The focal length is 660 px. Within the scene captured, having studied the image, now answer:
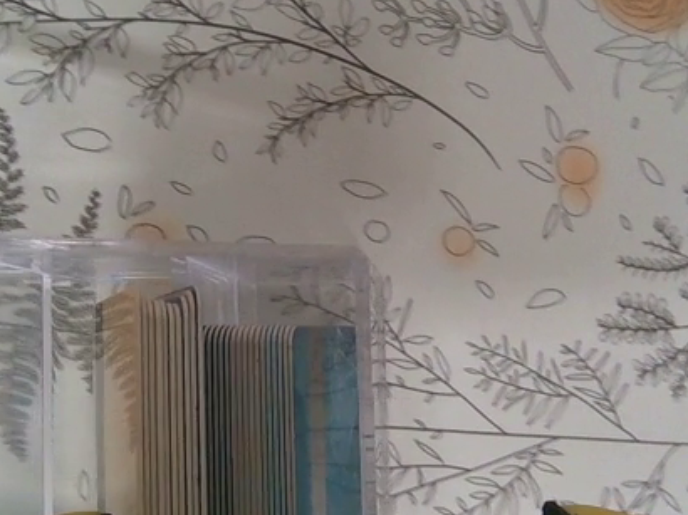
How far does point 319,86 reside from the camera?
168 mm

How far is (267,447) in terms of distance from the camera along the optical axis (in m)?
0.090

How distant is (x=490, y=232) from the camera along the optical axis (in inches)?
6.95

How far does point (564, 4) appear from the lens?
0.628 feet

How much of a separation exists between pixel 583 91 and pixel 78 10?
0.135 meters

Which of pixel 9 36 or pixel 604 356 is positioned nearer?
pixel 9 36

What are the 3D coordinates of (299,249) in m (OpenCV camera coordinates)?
(-0.011, -0.002, 0.162)

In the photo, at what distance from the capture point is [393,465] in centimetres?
16.2

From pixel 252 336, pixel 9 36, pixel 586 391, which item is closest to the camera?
pixel 252 336

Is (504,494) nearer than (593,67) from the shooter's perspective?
Yes

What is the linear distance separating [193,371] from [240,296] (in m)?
0.069

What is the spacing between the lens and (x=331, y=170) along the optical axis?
0.546ft

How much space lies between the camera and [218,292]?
15.5 cm

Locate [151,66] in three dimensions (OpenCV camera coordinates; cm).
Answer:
(-4.6, -4.6, 15.7)

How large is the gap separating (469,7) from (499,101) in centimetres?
2.7

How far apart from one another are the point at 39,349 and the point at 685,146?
185 millimetres

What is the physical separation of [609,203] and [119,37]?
0.450 feet

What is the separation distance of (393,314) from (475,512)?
0.181 ft

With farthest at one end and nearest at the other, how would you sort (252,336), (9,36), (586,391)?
(586,391) > (9,36) > (252,336)

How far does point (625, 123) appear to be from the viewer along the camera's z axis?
192 millimetres

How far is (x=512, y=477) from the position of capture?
0.170m

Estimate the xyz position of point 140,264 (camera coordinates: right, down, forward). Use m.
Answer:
(-0.047, 0.002, 0.151)

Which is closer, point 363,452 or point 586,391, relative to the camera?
point 363,452
